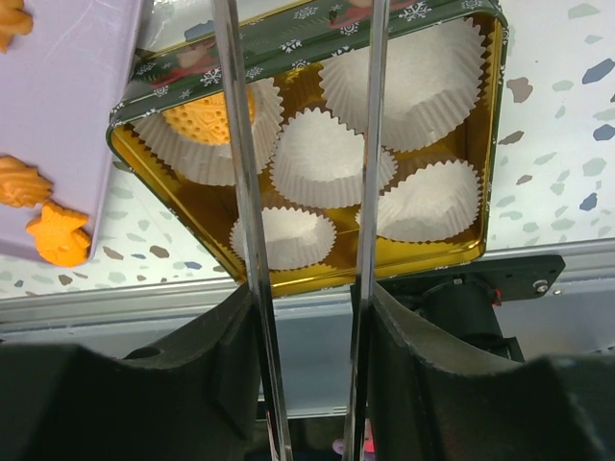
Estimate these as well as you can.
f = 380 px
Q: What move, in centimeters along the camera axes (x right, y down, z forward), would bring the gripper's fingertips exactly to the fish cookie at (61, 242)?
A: (-18.8, -1.3, 12.9)
